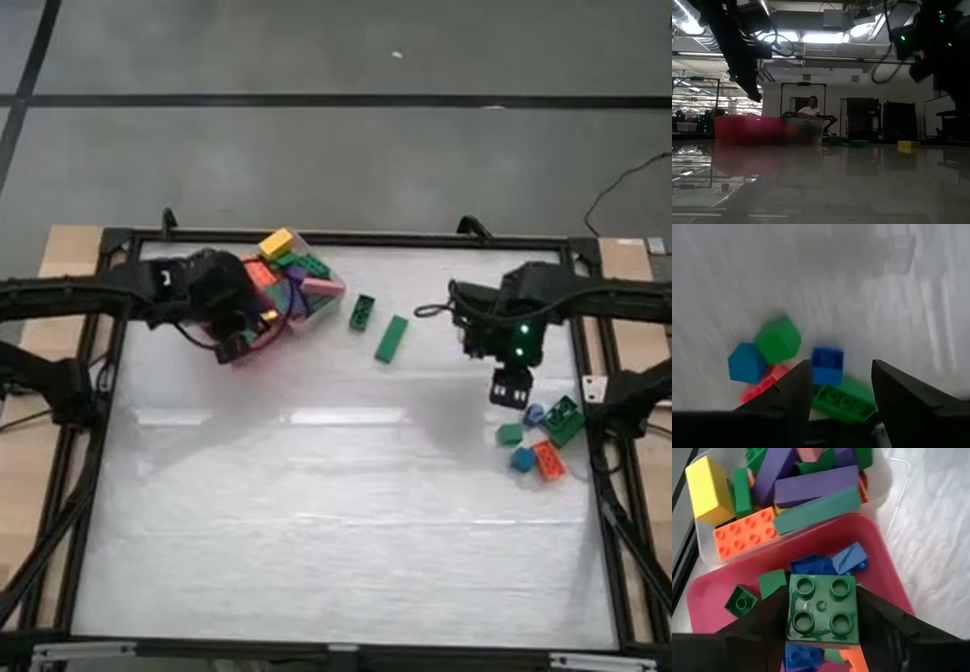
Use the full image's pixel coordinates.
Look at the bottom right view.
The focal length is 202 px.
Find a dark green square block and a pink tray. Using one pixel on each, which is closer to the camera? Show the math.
Dark green square block: pixel (822, 611), depth ≈ 9.3 cm
Pink tray: pixel (707, 597), depth ≈ 21.3 cm
Compare the depths: 9.3 < 21.3
Closer: dark green square block
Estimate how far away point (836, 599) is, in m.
0.094
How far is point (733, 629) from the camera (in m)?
0.063
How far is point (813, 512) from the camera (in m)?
0.160
